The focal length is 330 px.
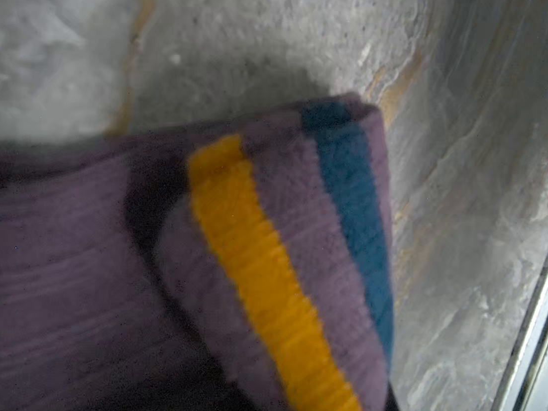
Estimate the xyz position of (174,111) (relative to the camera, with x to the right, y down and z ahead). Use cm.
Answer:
(-2.0, -1.9, 7.5)

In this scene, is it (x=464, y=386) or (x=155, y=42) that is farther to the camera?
(x=464, y=386)

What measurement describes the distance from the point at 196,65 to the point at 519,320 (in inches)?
5.80

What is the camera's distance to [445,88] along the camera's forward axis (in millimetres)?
86

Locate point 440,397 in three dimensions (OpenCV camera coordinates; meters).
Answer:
(0.065, 0.070, 0.126)

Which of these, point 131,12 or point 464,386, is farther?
point 464,386

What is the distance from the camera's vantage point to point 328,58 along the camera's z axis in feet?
0.25

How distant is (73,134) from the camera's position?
0.239 ft

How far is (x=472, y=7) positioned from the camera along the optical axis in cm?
8.0

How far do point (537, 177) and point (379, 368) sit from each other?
9.3cm

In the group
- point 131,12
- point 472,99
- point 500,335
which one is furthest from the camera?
point 500,335

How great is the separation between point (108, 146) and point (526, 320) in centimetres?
15.8

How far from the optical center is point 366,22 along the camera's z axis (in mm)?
76

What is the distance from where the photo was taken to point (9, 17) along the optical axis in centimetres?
6.5

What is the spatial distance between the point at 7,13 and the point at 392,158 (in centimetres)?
8.3

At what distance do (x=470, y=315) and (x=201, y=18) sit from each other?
0.405ft

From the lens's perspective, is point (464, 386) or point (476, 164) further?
point (464, 386)

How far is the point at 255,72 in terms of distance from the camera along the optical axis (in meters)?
0.07

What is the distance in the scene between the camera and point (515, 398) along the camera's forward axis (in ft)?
0.46

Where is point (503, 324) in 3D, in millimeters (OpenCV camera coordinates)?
(93, 45, 123)

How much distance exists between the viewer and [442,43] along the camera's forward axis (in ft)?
0.27

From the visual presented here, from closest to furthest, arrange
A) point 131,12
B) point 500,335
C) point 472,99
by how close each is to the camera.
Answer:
1. point 131,12
2. point 472,99
3. point 500,335

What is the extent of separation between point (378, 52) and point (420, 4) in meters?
0.02
